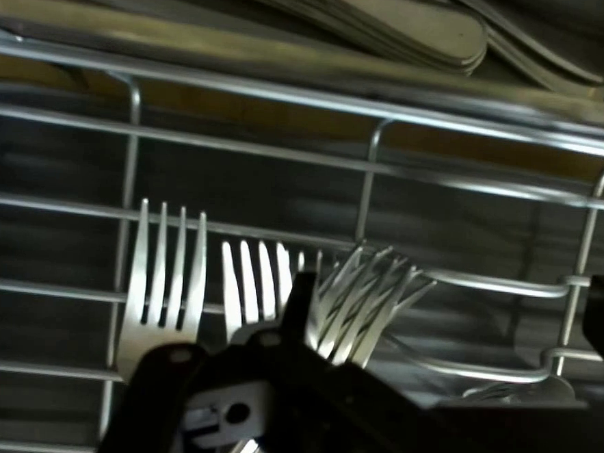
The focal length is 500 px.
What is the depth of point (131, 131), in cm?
18.2
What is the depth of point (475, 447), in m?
0.074
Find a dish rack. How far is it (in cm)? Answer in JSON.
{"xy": [42, 159], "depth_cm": 18.5}
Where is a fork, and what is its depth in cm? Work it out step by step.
Pixel: (152, 329)
Edge pixels: (128, 288), (203, 300)
Span in the image = sqrt((203 - 128)^2 + (300 - 288)^2) = 76 px
Physical span ≈ 2.8 cm
Depth = focal length * physical span / span in the image = 500 * 2.8 / 76 = 18.4 cm
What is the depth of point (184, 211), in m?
0.190
